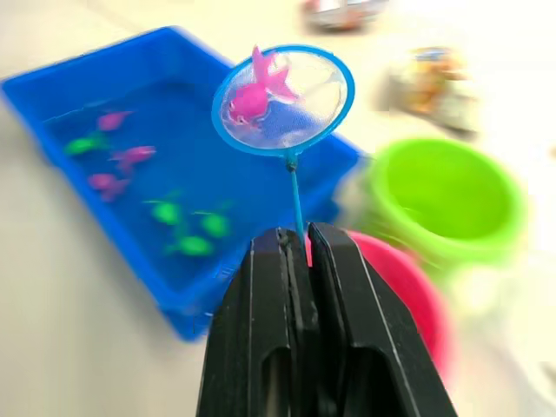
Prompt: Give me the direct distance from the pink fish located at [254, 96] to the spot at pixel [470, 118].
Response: The actual distance between the pink fish located at [254, 96] and the spot at pixel [470, 118] is close to 13.7 in.

